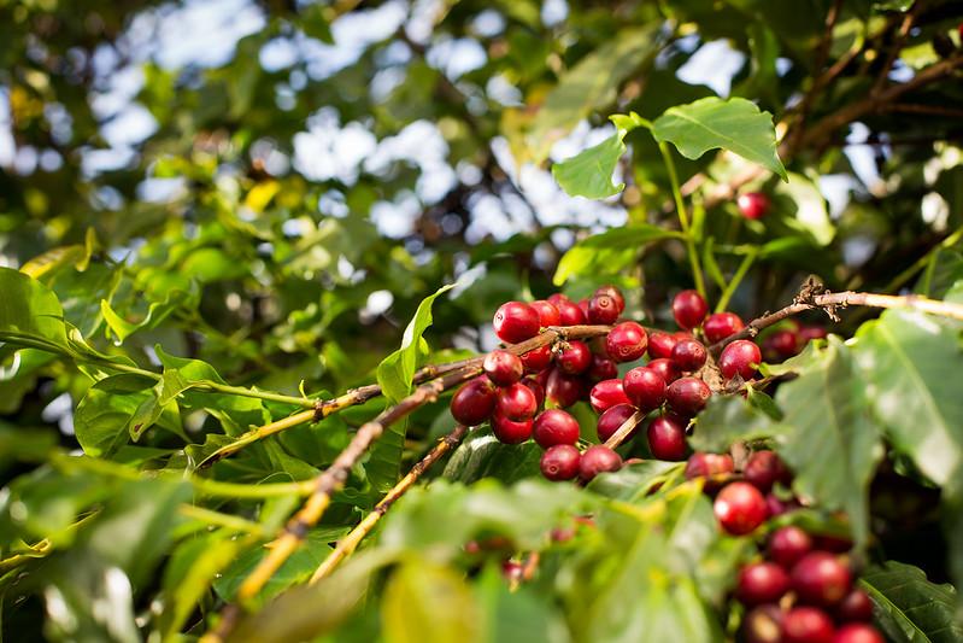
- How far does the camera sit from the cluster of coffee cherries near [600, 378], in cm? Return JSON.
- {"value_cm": 38.4}
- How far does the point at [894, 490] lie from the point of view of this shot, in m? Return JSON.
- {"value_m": 0.477}
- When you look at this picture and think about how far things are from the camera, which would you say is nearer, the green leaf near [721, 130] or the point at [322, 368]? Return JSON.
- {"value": "green leaf near [721, 130]"}
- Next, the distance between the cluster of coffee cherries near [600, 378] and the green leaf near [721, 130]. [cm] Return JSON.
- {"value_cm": 9.5}
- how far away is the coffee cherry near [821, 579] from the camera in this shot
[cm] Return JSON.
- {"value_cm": 26.5}
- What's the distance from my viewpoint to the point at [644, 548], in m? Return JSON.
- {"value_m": 0.265}
